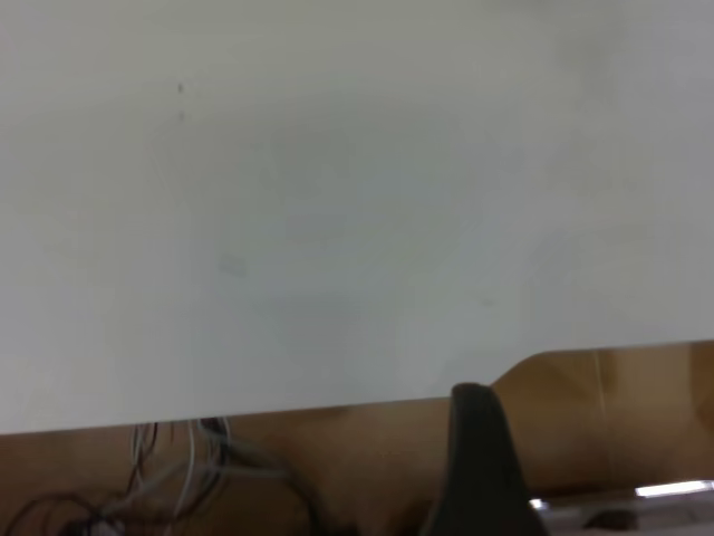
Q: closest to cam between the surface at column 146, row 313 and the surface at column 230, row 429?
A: The surface at column 146, row 313
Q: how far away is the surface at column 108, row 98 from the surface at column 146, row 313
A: 162 mm
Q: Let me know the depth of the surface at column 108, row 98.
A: 503 mm
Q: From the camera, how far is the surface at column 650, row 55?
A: 516 mm
